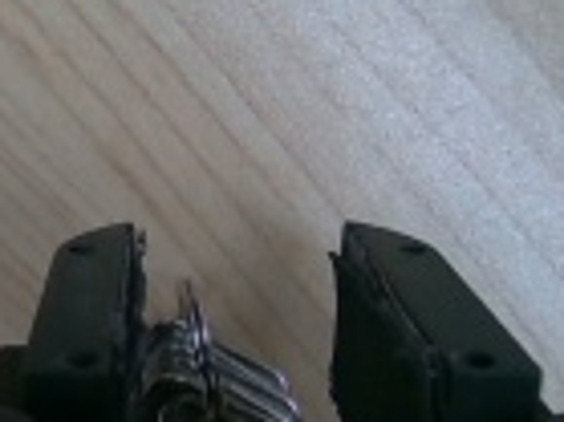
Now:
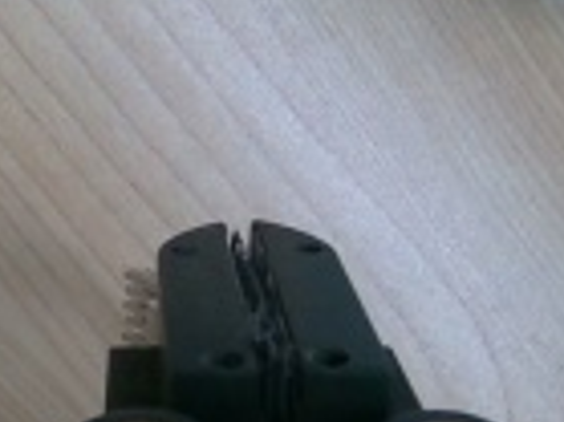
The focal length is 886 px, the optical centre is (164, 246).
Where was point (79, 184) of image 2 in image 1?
[279, 72]
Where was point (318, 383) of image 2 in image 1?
on the gripper
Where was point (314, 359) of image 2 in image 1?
on the gripper
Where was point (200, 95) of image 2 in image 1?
out of view
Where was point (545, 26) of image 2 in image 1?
out of view
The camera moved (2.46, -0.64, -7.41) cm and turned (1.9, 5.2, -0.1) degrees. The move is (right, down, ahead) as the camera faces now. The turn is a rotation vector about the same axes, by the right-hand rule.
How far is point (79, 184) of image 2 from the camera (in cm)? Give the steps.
Same point in image 1: (279, 72)
Lens distortion: small
With the camera's turn undone = (279, 72) rotated by (-1.9, -5.2, 0.1) degrees = (198, 104)
Parallax in x = 198 - 79 = 119 px
Pixels from centre = 198 - 164 = 34 px
Depth = (focal length × move right - pixels from centre × move ahead) / parallax = (886 × 2.46 - 34 × (-7.41)) / 119 = (2179.56 - (-251.94)) / 119 = 2431.5 / 119 = 20.4 cm
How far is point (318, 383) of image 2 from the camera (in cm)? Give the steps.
Same point in image 1: it moves with the camera, so can't triangulate
Depth by eye ≈ 8.1 cm
